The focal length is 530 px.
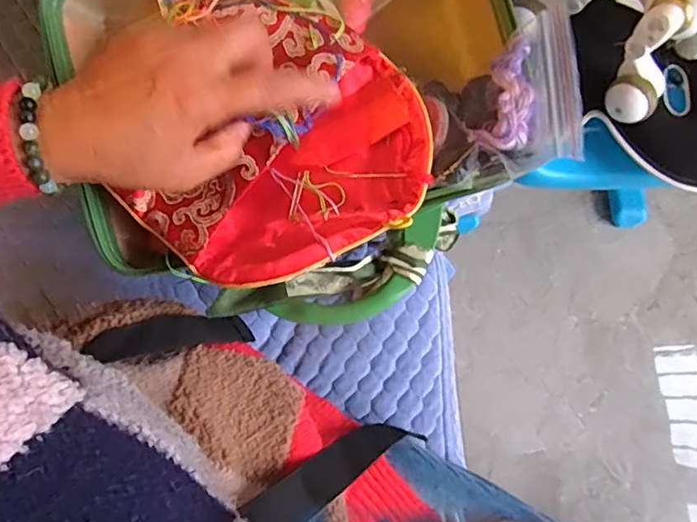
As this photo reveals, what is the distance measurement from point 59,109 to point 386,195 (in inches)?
7.61

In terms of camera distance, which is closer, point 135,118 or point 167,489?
point 167,489

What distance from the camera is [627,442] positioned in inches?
35.70

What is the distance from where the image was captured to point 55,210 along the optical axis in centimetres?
53.4

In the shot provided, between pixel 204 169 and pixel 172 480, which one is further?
pixel 204 169

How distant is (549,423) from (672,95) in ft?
1.78

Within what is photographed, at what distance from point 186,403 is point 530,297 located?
73.7 cm

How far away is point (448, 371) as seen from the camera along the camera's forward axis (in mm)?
548

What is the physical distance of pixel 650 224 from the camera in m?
0.99

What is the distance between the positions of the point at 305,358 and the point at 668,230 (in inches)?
31.28

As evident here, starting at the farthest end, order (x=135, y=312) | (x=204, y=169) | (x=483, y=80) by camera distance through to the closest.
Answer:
(x=135, y=312), (x=483, y=80), (x=204, y=169)

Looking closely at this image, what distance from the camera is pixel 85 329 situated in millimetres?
380

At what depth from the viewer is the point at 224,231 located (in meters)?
0.37

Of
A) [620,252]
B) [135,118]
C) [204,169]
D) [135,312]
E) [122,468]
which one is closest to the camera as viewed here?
[122,468]

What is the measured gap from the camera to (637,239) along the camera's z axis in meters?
0.98

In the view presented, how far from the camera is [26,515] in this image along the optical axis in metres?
0.17

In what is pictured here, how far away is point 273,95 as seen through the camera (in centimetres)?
28.2

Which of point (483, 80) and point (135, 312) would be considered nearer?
point (483, 80)

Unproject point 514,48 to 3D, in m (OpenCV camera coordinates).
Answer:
(0.107, -0.137, 0.337)

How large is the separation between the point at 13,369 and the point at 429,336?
403 millimetres

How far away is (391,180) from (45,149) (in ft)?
0.65

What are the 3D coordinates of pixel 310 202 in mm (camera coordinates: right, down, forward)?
(-26, -41, 367)

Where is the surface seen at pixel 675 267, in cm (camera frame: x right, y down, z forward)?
(59.5, 0.9, 97.6)
